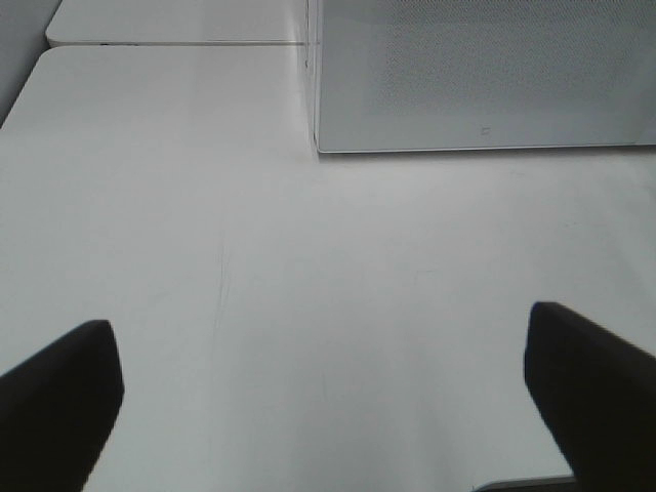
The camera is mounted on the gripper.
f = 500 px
How big is the sideways gap from the hand to the microwave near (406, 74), and which way? Reply in plain English. -> The lateral shift required before the jaws line up with the microwave is 7.8 cm to the right.
Distance of the microwave from the lens? Reply in plain English. -> The picture puts the microwave at a depth of 46.1 cm.
